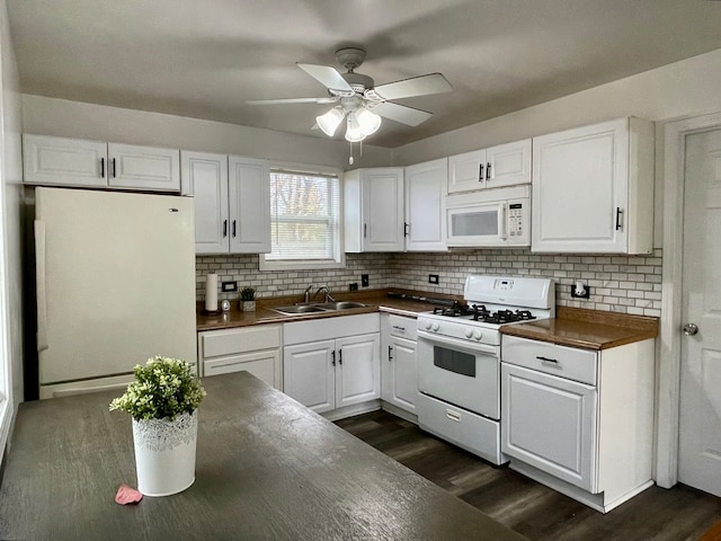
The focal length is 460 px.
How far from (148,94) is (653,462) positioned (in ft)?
13.0

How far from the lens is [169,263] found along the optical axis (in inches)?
110

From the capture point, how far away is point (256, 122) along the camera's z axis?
3770 millimetres

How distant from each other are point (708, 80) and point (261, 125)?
3070 millimetres

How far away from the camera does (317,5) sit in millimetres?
1910

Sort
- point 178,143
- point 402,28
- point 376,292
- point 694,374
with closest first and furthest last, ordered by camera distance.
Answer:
point 402,28 < point 694,374 < point 178,143 < point 376,292

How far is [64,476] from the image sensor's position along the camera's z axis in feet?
3.84

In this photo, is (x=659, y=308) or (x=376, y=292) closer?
(x=659, y=308)

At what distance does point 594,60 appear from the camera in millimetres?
2543

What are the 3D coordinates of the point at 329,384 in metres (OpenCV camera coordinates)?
(-0.25, 0.92, 3.67)

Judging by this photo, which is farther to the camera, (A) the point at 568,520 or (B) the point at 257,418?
(A) the point at 568,520

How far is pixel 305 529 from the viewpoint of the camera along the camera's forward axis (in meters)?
0.95

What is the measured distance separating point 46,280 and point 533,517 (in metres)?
2.88

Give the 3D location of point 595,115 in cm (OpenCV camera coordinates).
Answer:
(153, -101, 298)

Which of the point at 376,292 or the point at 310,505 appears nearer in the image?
the point at 310,505

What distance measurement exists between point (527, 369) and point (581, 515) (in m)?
0.80

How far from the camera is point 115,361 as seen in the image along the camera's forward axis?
2602 mm

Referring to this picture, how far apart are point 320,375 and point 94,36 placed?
2.60 metres

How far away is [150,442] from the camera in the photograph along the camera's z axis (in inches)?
41.9

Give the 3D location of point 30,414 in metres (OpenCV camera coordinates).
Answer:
(-1.18, 0.51, 1.63)

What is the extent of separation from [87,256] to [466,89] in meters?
2.52

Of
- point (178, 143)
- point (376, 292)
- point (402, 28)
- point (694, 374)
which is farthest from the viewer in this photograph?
point (376, 292)

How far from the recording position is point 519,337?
277 centimetres
